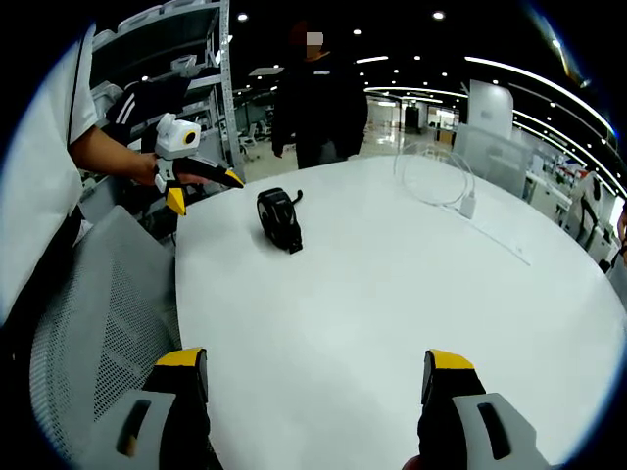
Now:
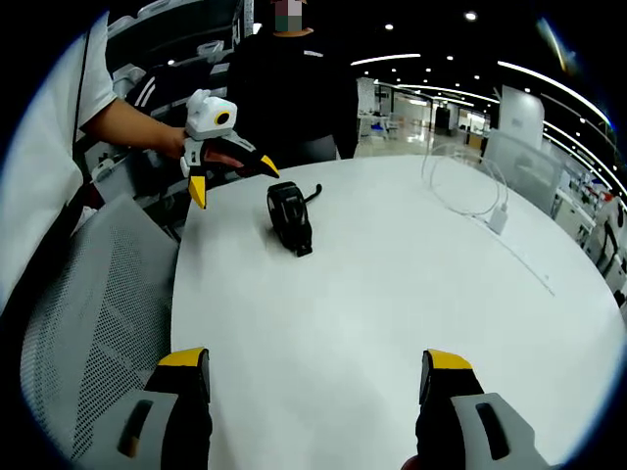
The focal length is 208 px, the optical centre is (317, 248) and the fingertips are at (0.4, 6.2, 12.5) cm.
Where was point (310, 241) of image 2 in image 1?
[300, 239]
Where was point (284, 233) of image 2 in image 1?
[276, 233]
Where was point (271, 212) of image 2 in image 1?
[262, 216]
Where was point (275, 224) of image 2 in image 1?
[266, 227]
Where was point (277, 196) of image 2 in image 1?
[268, 200]
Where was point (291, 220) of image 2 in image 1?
[282, 221]
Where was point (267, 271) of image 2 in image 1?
[260, 271]
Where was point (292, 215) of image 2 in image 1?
[283, 217]
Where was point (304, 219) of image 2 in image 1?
[293, 220]
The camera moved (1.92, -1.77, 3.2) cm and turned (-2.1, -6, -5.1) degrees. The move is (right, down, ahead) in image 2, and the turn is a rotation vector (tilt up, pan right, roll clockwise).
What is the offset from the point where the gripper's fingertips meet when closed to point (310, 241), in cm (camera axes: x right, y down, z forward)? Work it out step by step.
Same point in image 1: (300, 239)
Lens distortion: small
Corrected for the turn = (300, 239) rotated by (2.1, 6, 5.1) degrees = (323, 231)
Disparity in x = 323 - 310 = 13 px
Pixels from centre = 323 - 317 = 6 px
Depth = (focal length × move right - pixels from centre × move ahead) / disparity = (208 × 1.92 - 6 × 3.2) / 13 = (399.36 - 19.2) / 13 = 380.16 / 13 = 29.2 cm
Right of the camera = (x - centre x) × depth / focal length = (310 - 317) × 29.2 / 208 = -1.0 cm
Down from the camera = (y - centre y) × depth / focal length = (241 - 248) × 29.2 / 208 = -1.0 cm
From the fingertips = (right, down, depth) - fingertips = (-1.0, -1.0, 29.2) - (0.4, 6.2, 12.5) = (-1.4, -7.2, 16.7) cm
Between the fingers? no
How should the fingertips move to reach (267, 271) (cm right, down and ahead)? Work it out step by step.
Same point in image 1: (260, 271)
Lens distortion: too large to triangulate
Depth by eye ≈ 27.0 cm
Right of the camera ≈ -6.6 cm
Down from the camera ≈ 3.1 cm
From the fingertips = (right, down, depth) - fingertips = (-6.6, 3.1, 27.0) - (0.4, 6.2, 12.5) = (-7.0, -3.1, 14.5) cm
Between the fingers? no
